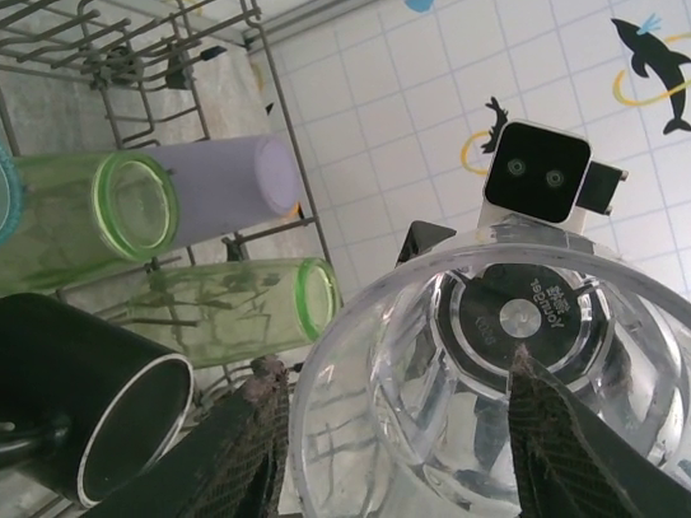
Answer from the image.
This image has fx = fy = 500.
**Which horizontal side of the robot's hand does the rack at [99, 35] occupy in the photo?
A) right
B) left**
B) left

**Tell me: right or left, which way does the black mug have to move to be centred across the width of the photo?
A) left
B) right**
B) right

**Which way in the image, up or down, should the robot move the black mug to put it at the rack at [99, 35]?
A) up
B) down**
A) up

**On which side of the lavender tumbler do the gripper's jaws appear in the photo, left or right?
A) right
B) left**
A) right

